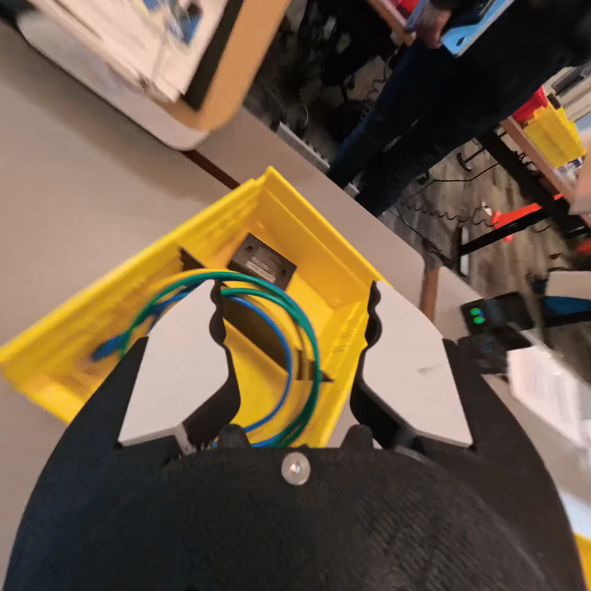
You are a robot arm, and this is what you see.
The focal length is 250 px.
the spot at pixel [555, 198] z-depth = 1.389 m
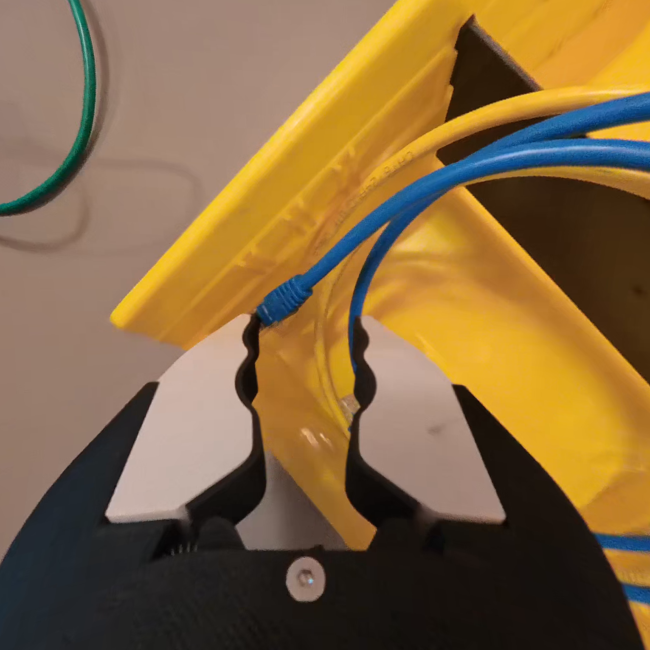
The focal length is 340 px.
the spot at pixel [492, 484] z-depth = 0.068 m
